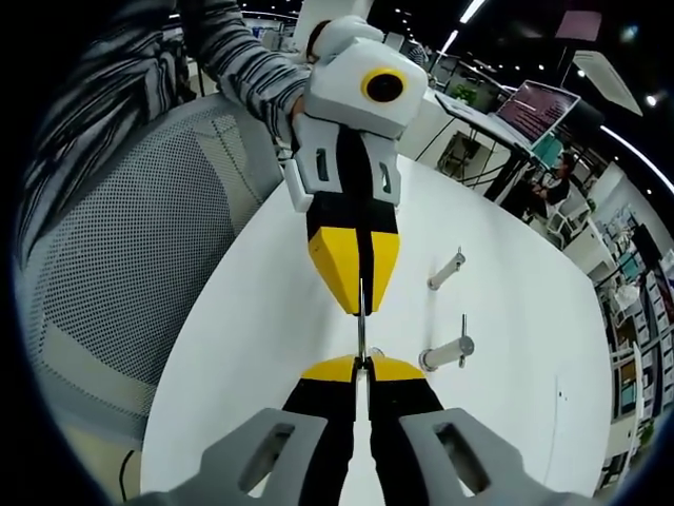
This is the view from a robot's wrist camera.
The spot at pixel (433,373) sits 207 mm from the camera.
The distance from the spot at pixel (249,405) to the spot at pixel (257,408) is 8 mm.
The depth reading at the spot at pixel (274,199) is 295 mm.
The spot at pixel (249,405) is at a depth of 148 mm.
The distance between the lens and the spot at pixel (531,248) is 435 mm.
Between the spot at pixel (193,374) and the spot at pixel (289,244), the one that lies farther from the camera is the spot at pixel (289,244).
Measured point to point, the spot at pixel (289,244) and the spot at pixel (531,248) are 565 mm apart.
